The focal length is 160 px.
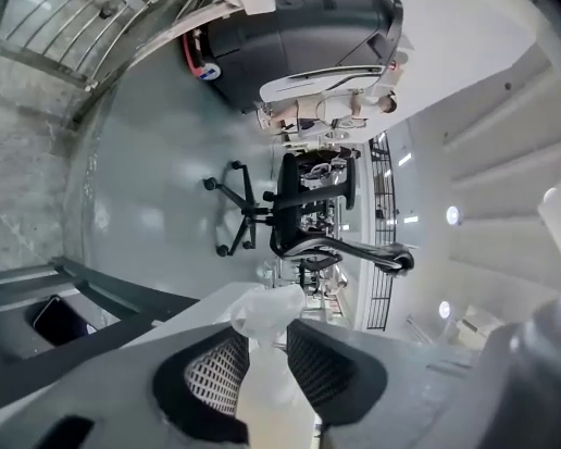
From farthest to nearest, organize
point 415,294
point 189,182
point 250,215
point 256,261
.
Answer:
1. point 415,294
2. point 256,261
3. point 250,215
4. point 189,182

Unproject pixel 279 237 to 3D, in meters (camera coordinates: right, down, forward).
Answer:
(-0.003, 0.070, 0.889)

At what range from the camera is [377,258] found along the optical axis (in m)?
0.739

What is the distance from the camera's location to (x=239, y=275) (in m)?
1.194

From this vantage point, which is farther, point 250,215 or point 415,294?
point 415,294

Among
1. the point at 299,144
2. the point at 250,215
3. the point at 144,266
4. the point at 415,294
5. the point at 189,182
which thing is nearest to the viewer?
the point at 144,266

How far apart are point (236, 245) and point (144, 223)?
555 millimetres

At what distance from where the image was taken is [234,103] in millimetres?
1015

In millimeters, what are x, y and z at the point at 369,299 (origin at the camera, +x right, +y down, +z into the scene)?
(3237, 2641, 5204)

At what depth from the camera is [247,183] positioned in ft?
3.723

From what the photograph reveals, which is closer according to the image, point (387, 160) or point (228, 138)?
point (228, 138)

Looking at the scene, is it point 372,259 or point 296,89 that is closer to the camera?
point 372,259

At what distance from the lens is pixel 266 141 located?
2206 mm

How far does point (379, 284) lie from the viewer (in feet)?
16.820

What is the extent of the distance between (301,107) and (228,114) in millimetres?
1050

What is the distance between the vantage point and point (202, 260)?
0.775 metres

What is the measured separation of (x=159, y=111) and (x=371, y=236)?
6216 mm

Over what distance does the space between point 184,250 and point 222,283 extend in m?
0.389

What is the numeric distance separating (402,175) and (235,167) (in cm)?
692.3

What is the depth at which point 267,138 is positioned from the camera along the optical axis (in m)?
2.250

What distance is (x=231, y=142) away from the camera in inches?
44.73

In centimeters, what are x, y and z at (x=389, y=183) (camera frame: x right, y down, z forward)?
(415.0, -162.2, 564.6)
